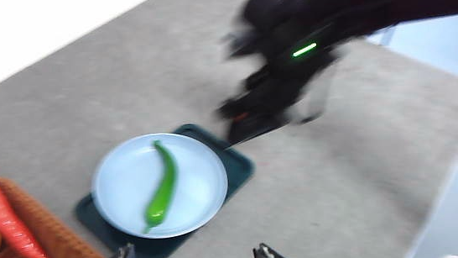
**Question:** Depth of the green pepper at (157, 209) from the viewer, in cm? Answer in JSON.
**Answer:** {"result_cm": 55.5}

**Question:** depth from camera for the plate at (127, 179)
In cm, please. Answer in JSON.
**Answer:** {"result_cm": 61.5}

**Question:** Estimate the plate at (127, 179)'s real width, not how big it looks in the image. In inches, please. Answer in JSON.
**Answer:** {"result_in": 8.1}

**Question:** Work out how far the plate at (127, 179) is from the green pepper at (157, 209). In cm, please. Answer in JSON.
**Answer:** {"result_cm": 9.2}

